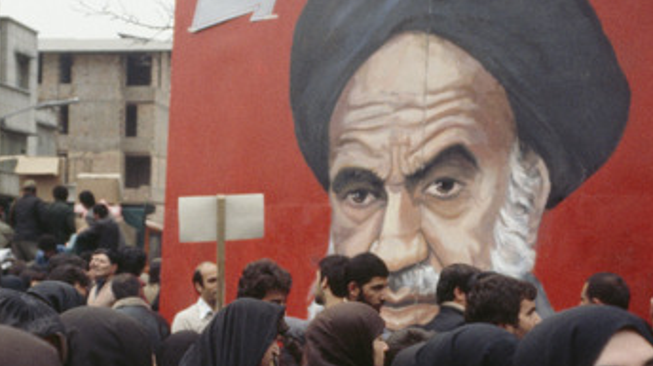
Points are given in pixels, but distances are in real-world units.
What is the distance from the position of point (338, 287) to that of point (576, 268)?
82.4 inches

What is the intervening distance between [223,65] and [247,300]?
5225 mm

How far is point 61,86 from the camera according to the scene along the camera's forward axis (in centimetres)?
4814

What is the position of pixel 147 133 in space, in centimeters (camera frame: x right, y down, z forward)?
(-898, -246, 4743)

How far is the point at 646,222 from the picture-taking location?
22.6 ft

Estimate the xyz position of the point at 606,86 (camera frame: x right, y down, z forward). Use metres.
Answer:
(1.98, -0.68, 7.07)

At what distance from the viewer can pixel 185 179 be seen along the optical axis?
30.3ft

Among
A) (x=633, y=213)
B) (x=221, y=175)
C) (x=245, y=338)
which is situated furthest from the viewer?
(x=221, y=175)

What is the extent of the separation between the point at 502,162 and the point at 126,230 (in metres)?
10.9

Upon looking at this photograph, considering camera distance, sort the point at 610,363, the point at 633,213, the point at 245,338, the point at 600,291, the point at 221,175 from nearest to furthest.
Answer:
the point at 610,363, the point at 245,338, the point at 600,291, the point at 633,213, the point at 221,175

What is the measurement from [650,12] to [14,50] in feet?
126

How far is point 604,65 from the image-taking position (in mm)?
7082

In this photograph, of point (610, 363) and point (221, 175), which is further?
point (221, 175)

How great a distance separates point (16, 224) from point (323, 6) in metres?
5.77

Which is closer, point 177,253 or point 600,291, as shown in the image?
point 600,291

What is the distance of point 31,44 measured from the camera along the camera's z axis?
143ft

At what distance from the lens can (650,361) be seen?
8.26 feet

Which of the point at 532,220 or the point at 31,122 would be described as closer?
the point at 532,220

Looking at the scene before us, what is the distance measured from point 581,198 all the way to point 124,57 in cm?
4282

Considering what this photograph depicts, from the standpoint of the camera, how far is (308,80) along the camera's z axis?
8.56m

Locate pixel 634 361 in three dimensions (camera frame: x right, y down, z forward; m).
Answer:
(0.78, 0.46, 2.49)

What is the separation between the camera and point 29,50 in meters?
43.2

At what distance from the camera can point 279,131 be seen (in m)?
8.71
